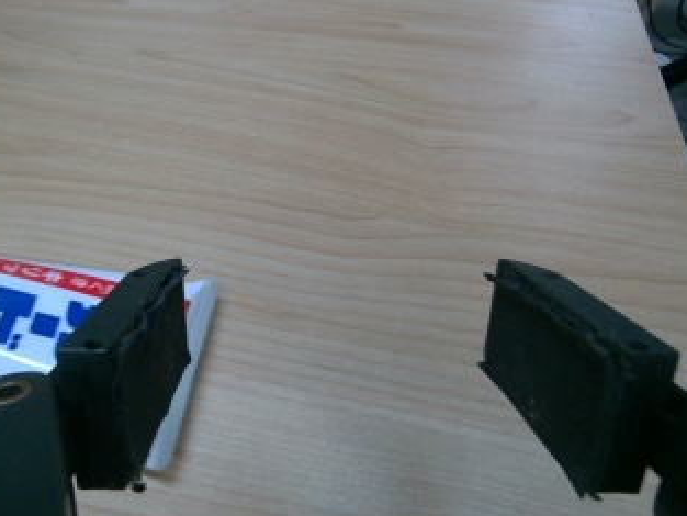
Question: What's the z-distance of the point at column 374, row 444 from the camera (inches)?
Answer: Its depth is about 5.5 in.

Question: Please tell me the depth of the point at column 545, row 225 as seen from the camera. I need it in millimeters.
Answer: Roughly 196 mm.

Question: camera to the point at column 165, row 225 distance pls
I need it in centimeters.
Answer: I'd say 18.5 cm.

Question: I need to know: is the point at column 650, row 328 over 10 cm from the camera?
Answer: Yes

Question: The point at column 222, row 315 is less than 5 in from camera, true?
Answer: No

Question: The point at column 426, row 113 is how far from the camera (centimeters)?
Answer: Estimated at 23.5 cm.

